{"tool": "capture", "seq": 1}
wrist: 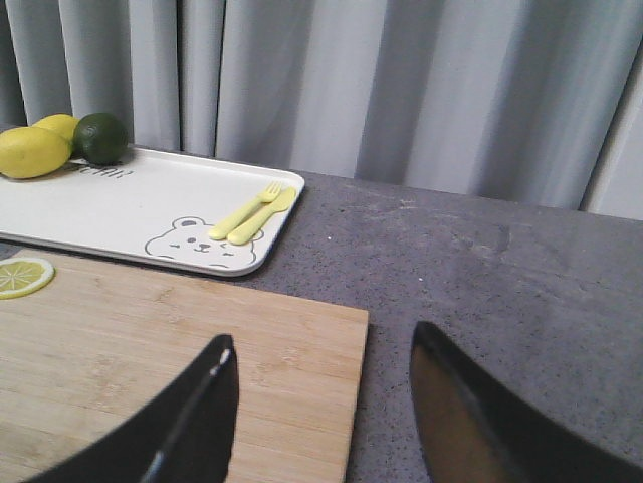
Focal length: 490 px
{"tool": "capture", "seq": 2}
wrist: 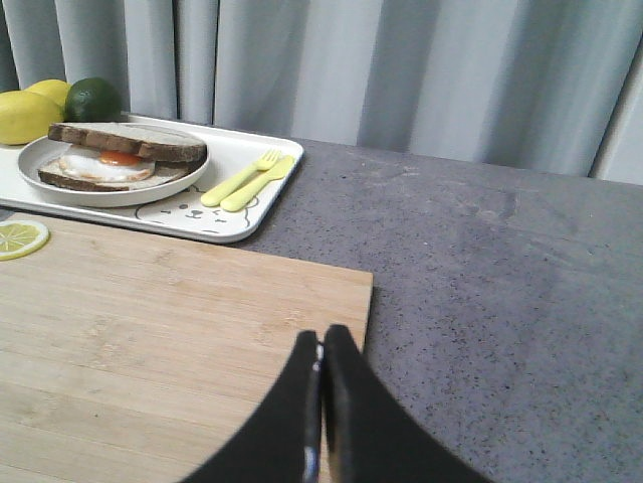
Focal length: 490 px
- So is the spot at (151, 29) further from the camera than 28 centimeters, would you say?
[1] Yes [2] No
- [1]
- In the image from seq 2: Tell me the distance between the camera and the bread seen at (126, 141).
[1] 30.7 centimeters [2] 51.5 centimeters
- [2]
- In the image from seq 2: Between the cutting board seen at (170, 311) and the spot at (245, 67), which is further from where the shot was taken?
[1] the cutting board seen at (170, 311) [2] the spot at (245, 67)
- [2]
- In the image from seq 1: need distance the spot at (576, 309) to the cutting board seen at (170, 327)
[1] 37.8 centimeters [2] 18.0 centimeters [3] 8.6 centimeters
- [1]
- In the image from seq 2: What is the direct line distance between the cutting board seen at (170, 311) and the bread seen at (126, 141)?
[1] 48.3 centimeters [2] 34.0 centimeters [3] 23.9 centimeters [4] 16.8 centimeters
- [3]
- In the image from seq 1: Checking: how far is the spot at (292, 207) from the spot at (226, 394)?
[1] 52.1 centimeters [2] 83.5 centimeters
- [1]
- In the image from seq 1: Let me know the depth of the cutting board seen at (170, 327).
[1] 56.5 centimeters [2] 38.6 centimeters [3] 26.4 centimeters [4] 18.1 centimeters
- [2]
